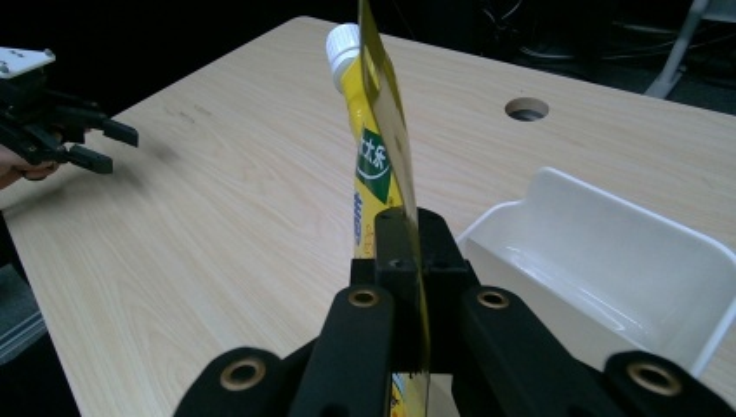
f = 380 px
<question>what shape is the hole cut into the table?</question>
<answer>the hole is round.</answer>
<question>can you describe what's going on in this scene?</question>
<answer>a black gripper is holding a yellow package with a green label and a white cap above a light wood table. there's an open white bin on the right, and another black gripper is visible at the left edge. the background is dark, with some cables on the floor.</answer>
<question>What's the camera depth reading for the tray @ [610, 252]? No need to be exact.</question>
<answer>251mm</answer>
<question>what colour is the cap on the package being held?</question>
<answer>the cap is white.</answer>
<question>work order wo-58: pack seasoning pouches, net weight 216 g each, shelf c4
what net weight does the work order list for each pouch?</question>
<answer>it lists 216 g for each pouch.</answer>
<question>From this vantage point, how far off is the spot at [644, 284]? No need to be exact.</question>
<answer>242mm</answer>
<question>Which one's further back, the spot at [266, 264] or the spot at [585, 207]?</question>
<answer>the spot at [266, 264]</answer>
